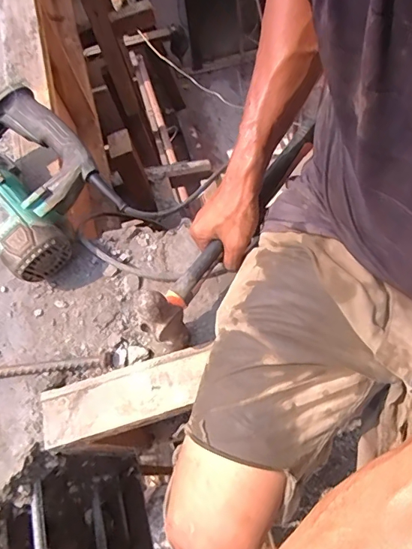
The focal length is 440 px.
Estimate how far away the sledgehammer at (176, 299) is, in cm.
55.2
